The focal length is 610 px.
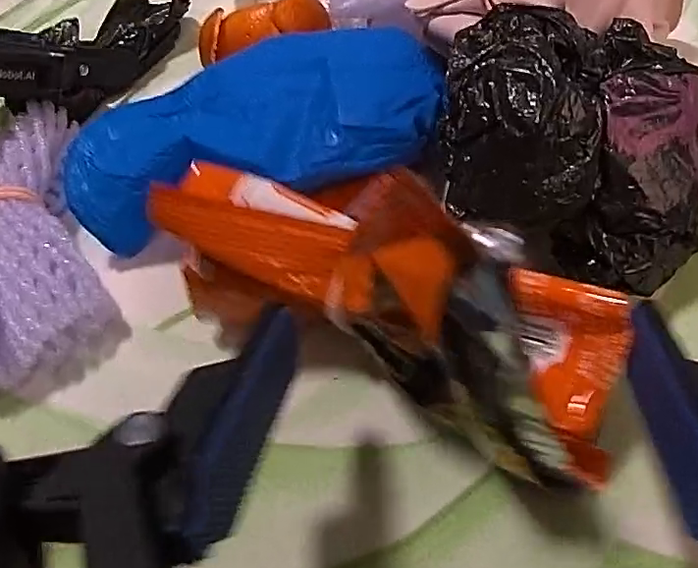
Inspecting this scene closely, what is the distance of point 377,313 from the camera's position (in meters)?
0.120

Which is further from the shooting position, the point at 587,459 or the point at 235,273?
the point at 235,273

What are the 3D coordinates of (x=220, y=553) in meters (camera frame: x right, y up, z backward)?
(-0.034, -0.069, -0.140)

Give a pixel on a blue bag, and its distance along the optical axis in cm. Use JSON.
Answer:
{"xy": [268, 123], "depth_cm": 18.9}

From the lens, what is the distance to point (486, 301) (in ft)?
0.355

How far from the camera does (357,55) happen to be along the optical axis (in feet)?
0.635

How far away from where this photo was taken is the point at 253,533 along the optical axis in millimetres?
142

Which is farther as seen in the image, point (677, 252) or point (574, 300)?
point (677, 252)

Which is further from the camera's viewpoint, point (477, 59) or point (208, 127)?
point (208, 127)

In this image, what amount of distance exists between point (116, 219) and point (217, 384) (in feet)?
0.396

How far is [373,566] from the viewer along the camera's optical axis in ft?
0.426

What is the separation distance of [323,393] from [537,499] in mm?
63

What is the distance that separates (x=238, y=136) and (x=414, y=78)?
6.1 cm

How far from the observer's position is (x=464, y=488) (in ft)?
0.447

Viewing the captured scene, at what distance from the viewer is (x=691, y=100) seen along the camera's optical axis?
12.7 cm

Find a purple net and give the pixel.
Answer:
(23,268)

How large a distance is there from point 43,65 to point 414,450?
246 mm

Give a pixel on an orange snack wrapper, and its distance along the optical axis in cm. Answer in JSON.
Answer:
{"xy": [422, 281], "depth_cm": 11.4}

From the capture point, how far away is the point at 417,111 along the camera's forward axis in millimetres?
181

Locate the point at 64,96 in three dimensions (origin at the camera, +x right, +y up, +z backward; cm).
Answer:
(-15.1, 8.7, -27.8)
